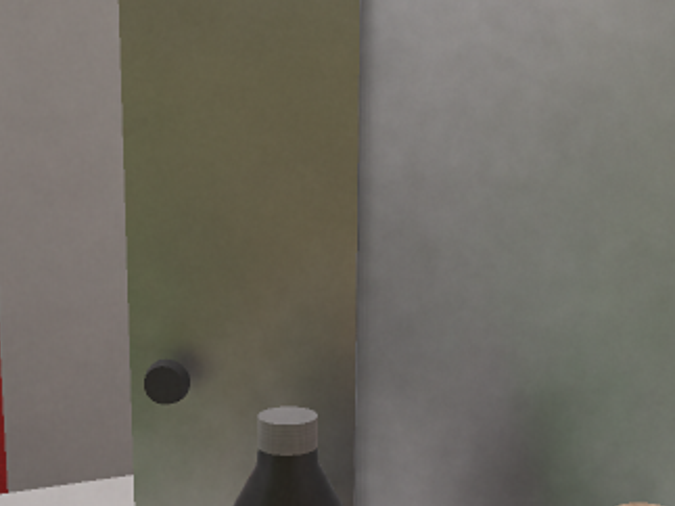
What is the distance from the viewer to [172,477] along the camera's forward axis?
0.732 metres

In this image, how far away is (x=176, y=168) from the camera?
0.699 meters

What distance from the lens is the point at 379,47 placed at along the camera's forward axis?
0.669 metres

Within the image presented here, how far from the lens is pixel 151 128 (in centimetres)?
69.7

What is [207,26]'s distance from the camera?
683 mm

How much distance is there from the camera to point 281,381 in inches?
28.04

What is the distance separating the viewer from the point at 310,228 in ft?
2.278

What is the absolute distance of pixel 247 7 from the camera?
67.8 cm
